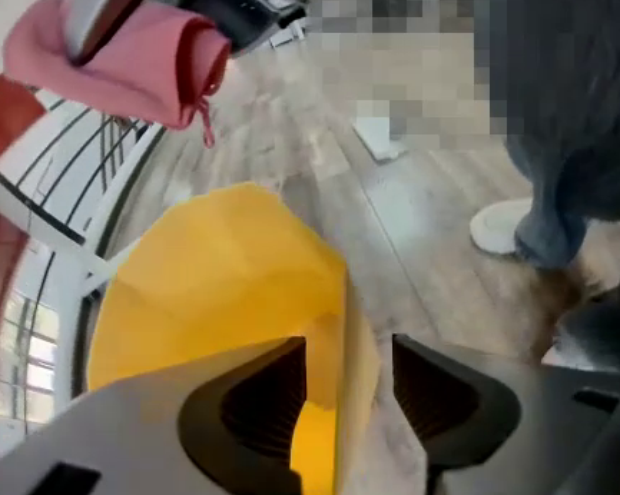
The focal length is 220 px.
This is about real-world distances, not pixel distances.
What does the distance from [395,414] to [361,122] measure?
0.714 m

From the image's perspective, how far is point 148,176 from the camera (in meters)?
1.229

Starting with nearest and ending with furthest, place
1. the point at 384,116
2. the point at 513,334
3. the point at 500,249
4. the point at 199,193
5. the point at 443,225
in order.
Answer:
the point at 513,334 < the point at 500,249 < the point at 443,225 < the point at 384,116 < the point at 199,193

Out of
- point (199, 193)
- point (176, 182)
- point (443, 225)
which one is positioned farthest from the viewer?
point (176, 182)

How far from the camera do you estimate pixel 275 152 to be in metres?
0.704

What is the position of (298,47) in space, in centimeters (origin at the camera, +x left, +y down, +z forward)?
(18.5, -190.7, 162.3)

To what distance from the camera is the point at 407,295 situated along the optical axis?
337mm

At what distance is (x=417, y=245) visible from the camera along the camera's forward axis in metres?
0.366

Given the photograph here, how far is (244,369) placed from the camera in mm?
68

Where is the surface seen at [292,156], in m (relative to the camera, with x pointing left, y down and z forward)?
(0.059, -0.285, 0.651)

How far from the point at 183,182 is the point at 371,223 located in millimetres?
876

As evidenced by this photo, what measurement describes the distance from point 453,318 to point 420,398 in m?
0.293

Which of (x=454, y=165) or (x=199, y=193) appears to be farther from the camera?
(x=199, y=193)

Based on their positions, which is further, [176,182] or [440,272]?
[176,182]

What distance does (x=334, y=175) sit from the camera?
536mm

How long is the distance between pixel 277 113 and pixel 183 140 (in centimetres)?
78.7

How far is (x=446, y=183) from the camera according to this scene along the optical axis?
0.394 metres

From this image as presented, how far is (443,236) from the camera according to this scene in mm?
352

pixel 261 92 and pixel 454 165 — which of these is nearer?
pixel 454 165

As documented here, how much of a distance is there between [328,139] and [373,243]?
40.4cm

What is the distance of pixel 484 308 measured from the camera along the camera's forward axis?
0.272m

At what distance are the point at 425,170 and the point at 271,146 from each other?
544mm

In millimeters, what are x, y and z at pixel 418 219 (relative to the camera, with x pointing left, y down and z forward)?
(-213, -54, 387)
